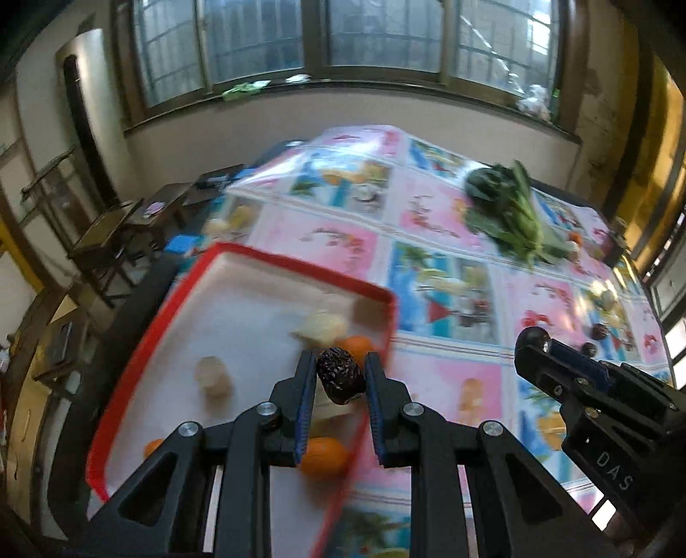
<question>Planning a pinch grasp on the wrinkled dark date seen at (341, 376): how wide is it?</question>
<answer>17 millimeters</answer>
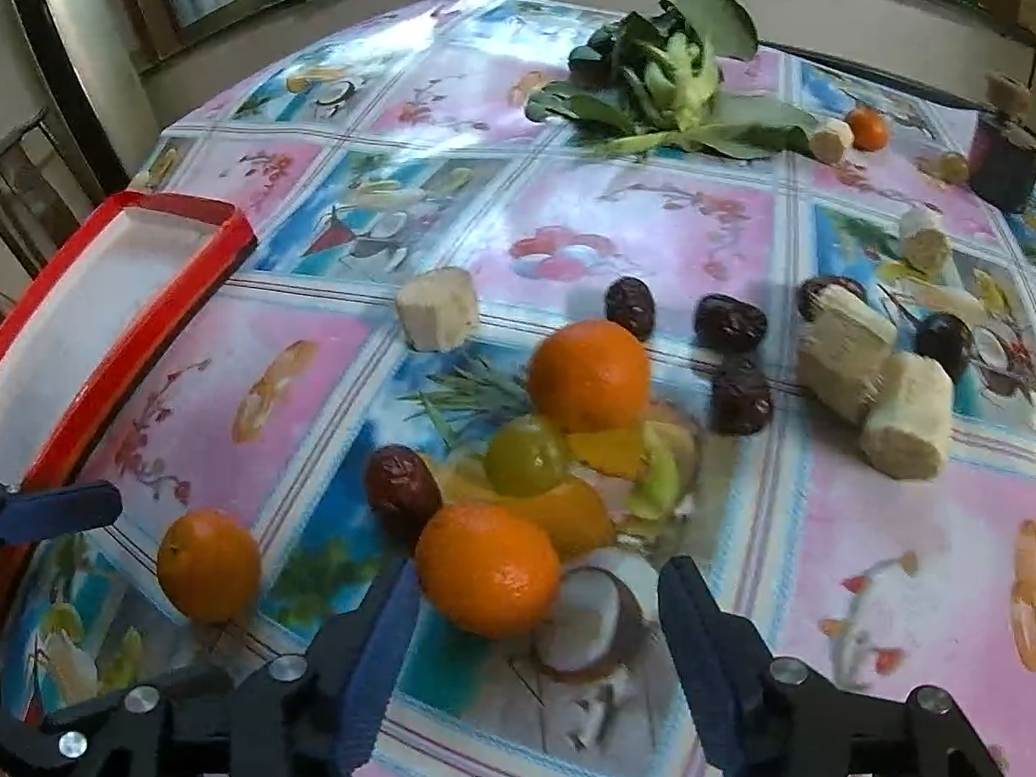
<question>Planning a pinch grasp on the orange seen at (487, 566): how wide is it?
A) 33 millimeters B) 19 millimeters C) 58 millimeters</question>
<answer>A)</answer>
